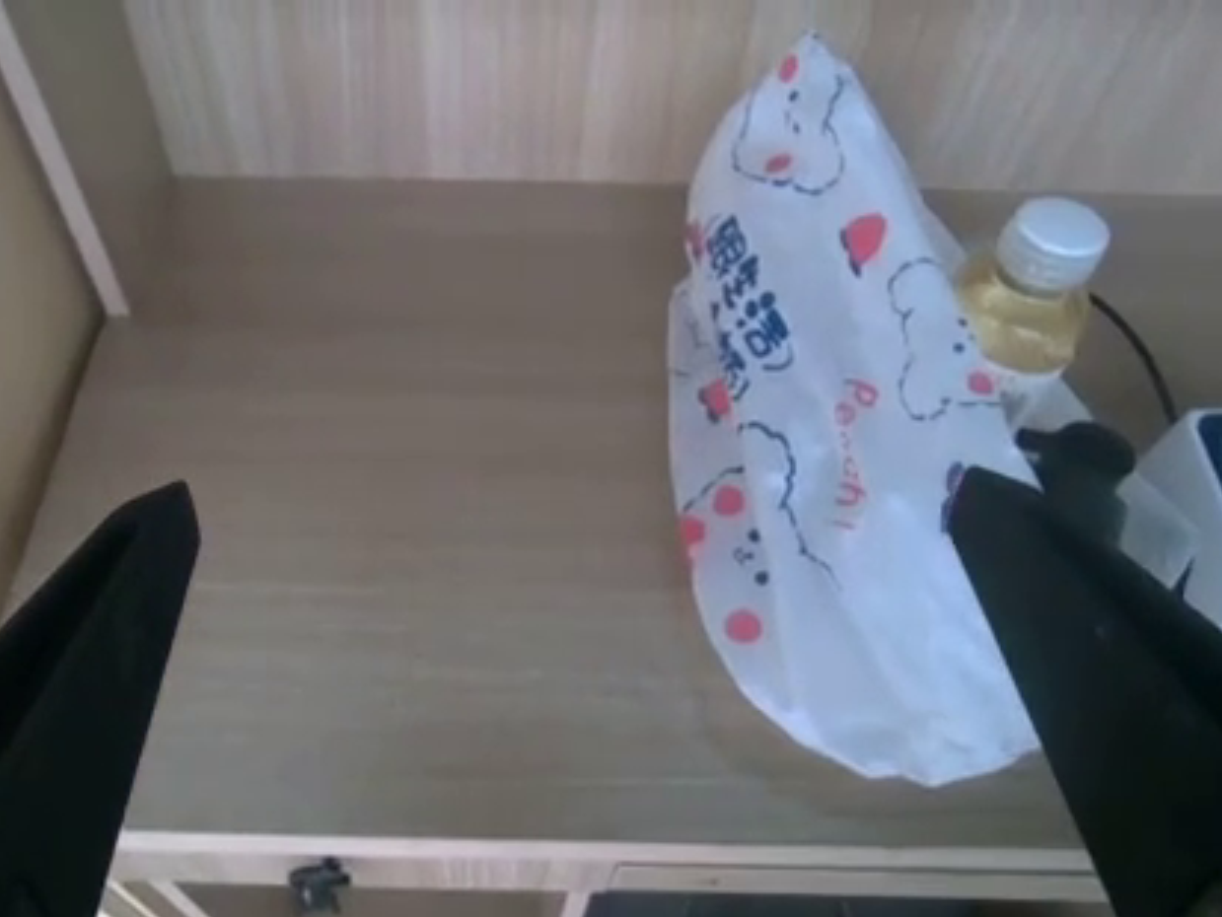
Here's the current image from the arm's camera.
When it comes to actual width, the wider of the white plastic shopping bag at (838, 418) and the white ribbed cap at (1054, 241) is the white plastic shopping bag.
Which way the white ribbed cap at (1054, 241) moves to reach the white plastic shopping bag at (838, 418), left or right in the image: left.
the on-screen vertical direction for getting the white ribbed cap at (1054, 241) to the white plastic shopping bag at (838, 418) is down
